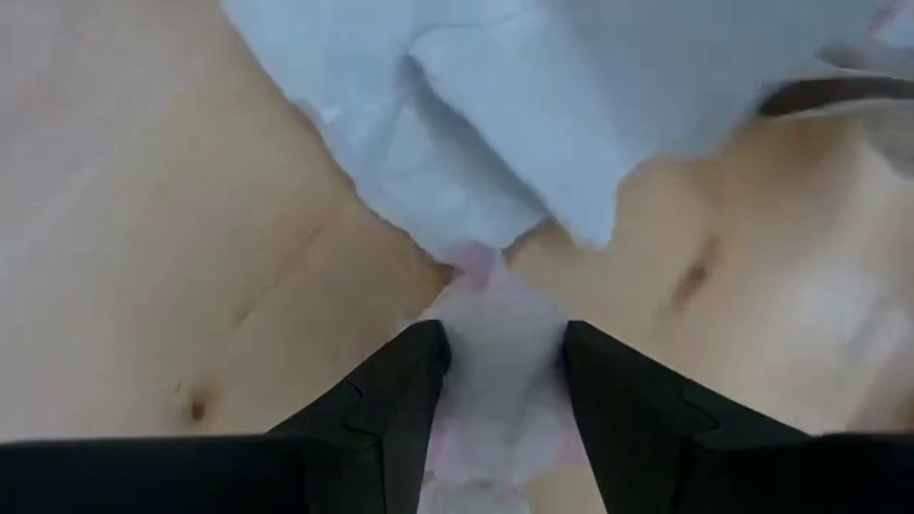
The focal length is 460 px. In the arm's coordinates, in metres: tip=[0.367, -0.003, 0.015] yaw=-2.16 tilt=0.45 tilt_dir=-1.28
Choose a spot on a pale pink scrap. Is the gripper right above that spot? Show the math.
Pale pink scrap: pixel (491, 343)
Going straight down, the gripper lands at: (503, 342)
Error right in the image: about -0.003 m
Error up in the image: about 0.001 m
Image right, in the arm's axes = (cos(yaw), sin(yaw)) = (cos(-2.16), sin(-2.16)) = (-0.556, -0.831)
Image up, in the arm's axes = (-sin(yaw), cos(yaw)) = (0.831, -0.556)
Move = error right * image right + error up * image up = -0.003 * (-0.556, -0.831) + 0.001 * (0.831, -0.556) = (0.002, 0.002) m
New position = tip + move = (0.367, -0.003) + (0.002, 0.002) = (0.369, -0.001) m
Distance to move = sqrt(0.002^2 + 0.002^2) = 0.003 m
Lined up (within 0.02 m)? 0.003 < 0.02, so yes
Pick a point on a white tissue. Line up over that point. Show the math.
White tissue: pixel (573, 116)
Going straight down, the gripper lands at: (503, 342)
Error right in the image: about 0.020 m
Error up in the image: about 0.056 m
Image right, in the arm's axes = (cos(yaw), sin(yaw)) = (cos(-2.16), sin(-2.16)) = (-0.556, -0.831)
Image up, in the arm's axes = (-sin(yaw), cos(yaw)) = (0.831, -0.556)
Move = error right * image right + error up * image up = 0.020 * (-0.556, -0.831) + 0.056 * (0.831, -0.556) = (0.035, -0.048) m
New position = tip + move = (0.367, -0.003) + (0.035, -0.048) = (0.402, -0.051) m
Distance to move = sqrt(0.035^2 + (-0.048)^2) = 0.059 m
Lined up to begin with (within 0.02 m)? 0.059 >= 0.02, so no
